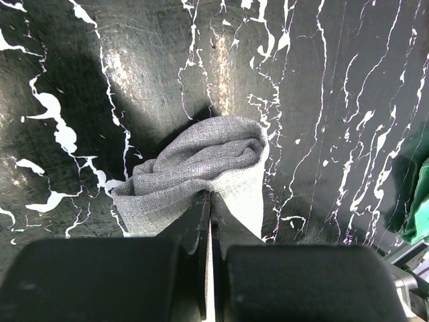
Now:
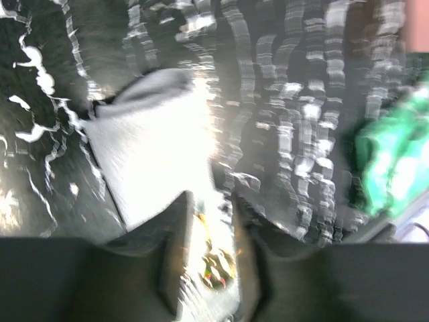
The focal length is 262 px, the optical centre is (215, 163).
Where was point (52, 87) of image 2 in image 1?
[75, 143]
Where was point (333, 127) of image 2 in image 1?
[393, 154]
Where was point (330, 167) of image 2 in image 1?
[380, 197]
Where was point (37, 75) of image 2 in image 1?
[56, 129]
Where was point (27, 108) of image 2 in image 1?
[41, 172]
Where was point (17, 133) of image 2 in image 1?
[27, 205]
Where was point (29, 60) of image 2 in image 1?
[45, 110]
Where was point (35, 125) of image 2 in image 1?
[52, 192]
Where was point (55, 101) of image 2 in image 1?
[78, 160]
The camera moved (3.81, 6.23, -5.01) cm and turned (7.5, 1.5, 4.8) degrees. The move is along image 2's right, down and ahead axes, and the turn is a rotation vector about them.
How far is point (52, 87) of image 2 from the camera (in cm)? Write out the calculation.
Same point in image 1: (75, 143)
Lens distortion: small
With the camera's turn undone = (75, 143) rotated by (-7.5, -1.5, -4.8) degrees = (66, 190)
Parallax in y = 190 − 87 = 103 px
Pixels from centre = 190 − 163 = 27 px
Depth = (focal length × move down − pixels from centre × move ahead) / parallax = (262 × 6.23 − 27 × (-5.01)) / 103 = (1632.26 − (-135.27)) / 103 = 1767.53 / 103 = 17.2 cm
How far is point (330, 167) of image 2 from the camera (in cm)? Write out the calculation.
Same point in image 1: (380, 197)
Lens distortion: small
With the camera's turn undone = (380, 197) rotated by (-7.5, -1.5, -4.8) degrees = (378, 218)
Parallax in y = 218 − 167 = 51 px
Pixels from centre = 218 − 163 = 55 px
Depth = (focal length × move down − pixels from centre × move ahead) / parallax = (262 × 6.23 − 55 × (-5.01)) / 51 = (1632.26 − (-275.55)) / 51 = 1907.81 / 51 = 37.4 cm
